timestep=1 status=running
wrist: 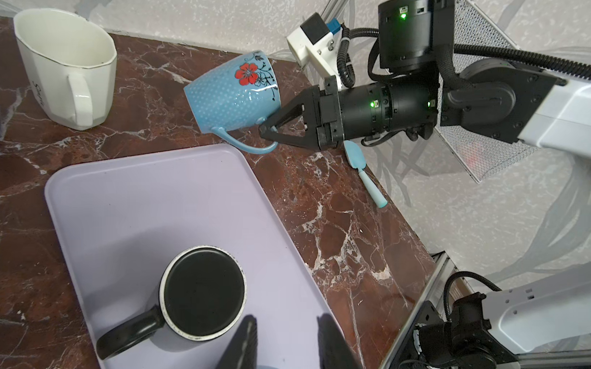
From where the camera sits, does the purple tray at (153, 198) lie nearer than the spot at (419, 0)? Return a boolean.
false
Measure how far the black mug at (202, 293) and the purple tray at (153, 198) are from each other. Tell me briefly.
Best guess: 0.174 m.
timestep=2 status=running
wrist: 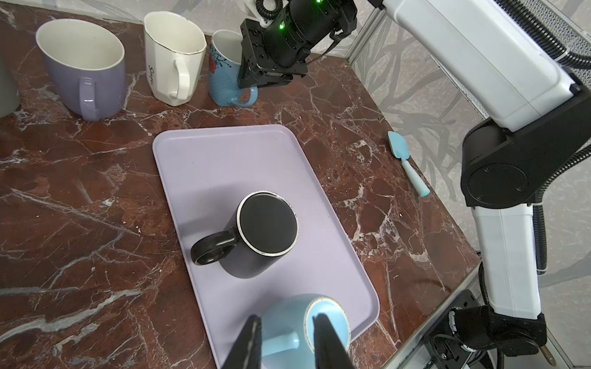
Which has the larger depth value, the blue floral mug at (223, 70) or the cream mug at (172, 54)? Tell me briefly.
The blue floral mug.
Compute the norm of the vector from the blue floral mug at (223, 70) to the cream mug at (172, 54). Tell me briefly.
Around 0.089 m, point to point.
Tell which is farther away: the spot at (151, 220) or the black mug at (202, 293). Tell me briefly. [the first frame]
The spot at (151, 220) is further away.
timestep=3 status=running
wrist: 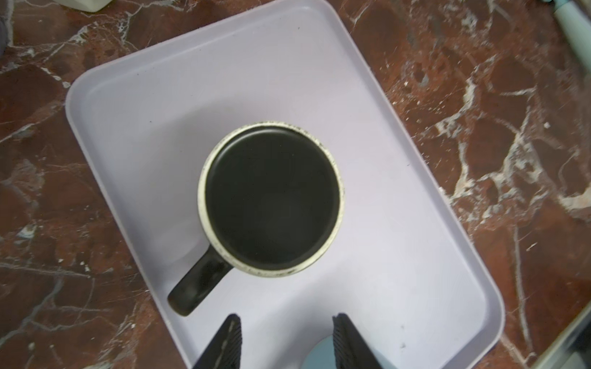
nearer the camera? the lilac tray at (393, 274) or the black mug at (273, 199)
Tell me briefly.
The black mug, I think.
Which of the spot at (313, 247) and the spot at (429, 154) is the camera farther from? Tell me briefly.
Farther: the spot at (429, 154)
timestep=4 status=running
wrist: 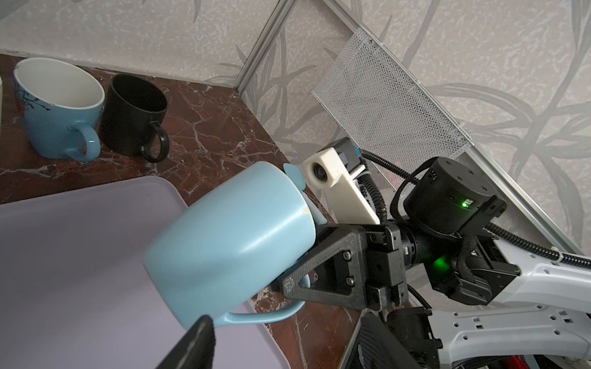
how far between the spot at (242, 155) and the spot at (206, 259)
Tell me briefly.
0.502 m or so.
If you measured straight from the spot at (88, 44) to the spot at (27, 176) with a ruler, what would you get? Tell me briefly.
Looks like 0.318 m.
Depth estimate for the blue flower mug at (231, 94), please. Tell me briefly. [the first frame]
The camera is 0.280 m from the blue flower mug at (231, 94).
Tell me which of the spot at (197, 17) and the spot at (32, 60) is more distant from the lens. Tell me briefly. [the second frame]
The spot at (197, 17).
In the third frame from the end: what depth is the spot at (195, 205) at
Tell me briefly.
It's roughly 0.355 m from the lens.
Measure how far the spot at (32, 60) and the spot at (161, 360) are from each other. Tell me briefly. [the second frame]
Just about 0.433 m.
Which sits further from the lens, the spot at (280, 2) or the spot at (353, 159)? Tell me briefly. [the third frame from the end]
The spot at (353, 159), it's more distant.
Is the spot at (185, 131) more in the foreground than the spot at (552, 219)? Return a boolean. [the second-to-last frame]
true
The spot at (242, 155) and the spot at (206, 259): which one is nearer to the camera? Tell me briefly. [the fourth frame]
The spot at (206, 259) is nearer.
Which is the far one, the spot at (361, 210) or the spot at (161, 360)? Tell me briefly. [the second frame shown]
My answer is the spot at (361, 210).
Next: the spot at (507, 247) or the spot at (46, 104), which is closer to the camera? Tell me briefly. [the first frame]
The spot at (46, 104), by the look of it.
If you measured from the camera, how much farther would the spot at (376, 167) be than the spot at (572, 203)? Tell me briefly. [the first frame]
Approximately 0.261 m.
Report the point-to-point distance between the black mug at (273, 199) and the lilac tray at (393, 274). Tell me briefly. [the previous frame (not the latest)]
Straight line: 0.168 m.
